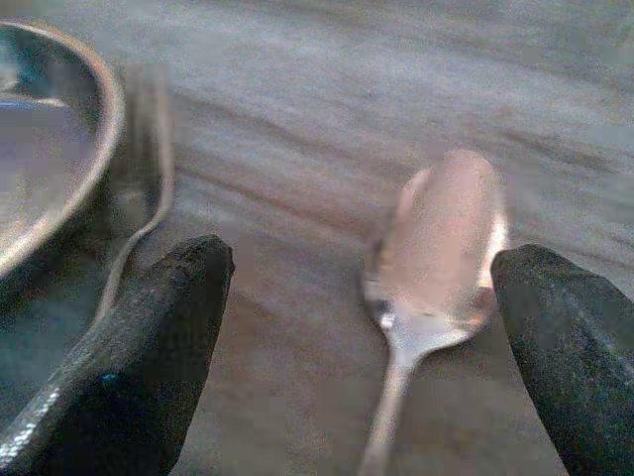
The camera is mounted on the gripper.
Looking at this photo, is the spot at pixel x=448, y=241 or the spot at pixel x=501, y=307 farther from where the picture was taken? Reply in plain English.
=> Between the spot at pixel x=448, y=241 and the spot at pixel x=501, y=307, the one lying at greater depth is the spot at pixel x=448, y=241.
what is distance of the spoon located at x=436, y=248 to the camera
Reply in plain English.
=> Measured from the camera, the spoon located at x=436, y=248 is 12.2 cm away.
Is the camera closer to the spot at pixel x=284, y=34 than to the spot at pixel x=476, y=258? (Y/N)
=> N
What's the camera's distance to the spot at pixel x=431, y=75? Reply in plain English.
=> Seen from the camera, the spot at pixel x=431, y=75 lies at a depth of 20.2 cm.
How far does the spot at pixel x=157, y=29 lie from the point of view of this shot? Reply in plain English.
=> The camera sees the spot at pixel x=157, y=29 at a depth of 22.0 cm.
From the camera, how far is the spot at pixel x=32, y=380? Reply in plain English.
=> Along the camera's viewing axis, the spot at pixel x=32, y=380 is 11.0 cm out.
